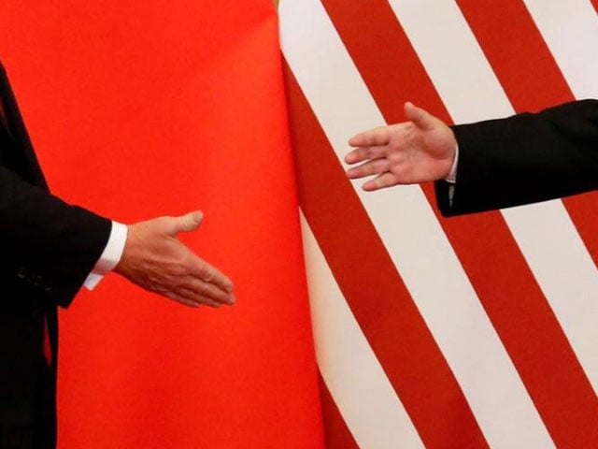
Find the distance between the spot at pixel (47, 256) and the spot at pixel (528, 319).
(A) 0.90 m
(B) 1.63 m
(A) 0.90 m

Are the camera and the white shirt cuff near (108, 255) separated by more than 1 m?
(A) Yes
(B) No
(A) Yes

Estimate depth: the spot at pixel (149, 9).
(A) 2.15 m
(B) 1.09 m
(A) 2.15 m

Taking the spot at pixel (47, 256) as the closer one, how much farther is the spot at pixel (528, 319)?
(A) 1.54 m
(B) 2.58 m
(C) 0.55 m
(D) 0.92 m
(C) 0.55 m

